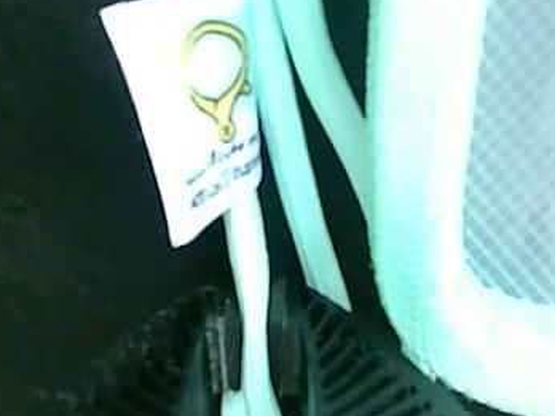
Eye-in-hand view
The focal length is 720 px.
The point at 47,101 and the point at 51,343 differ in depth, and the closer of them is the point at 47,101.
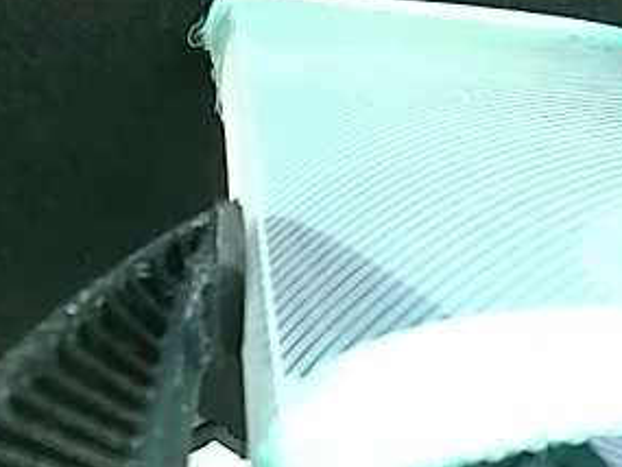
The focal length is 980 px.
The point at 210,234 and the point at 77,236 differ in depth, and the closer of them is the point at 210,234.
